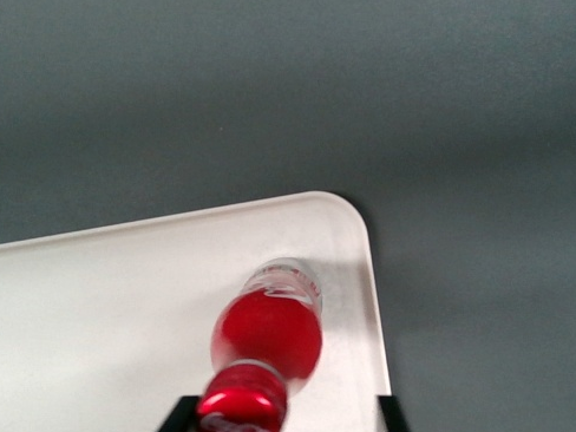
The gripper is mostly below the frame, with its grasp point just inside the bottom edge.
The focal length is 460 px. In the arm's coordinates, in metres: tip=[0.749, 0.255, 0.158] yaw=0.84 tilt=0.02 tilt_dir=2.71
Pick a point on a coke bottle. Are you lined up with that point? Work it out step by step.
Coke bottle: at (267, 336)
Going straight down, the gripper lands at: (282, 416)
Offset right in the image: about -0.007 m
Offset up in the image: about 0.021 m
Image right, in the arm's axes = (cos(yaw), sin(yaw)) = (cos(0.84), sin(0.84)) = (0.667, 0.745)
Image up, in the arm's axes = (-sin(yaw), cos(yaw)) = (-0.745, 0.667)
Move = offset right * image right + offset up * image up = -0.007 * (0.667, 0.745) + 0.021 * (-0.745, 0.667) = (-0.020, 0.009) m
Target = tip + move = (0.749, 0.255) + (-0.020, 0.009) = (0.729, 0.264) m
Length of the move = sqrt((-0.020)^2 + 0.009^2) = 0.022 m
Lined up (within 0.02 m)? 0.022 >= 0.02, so no
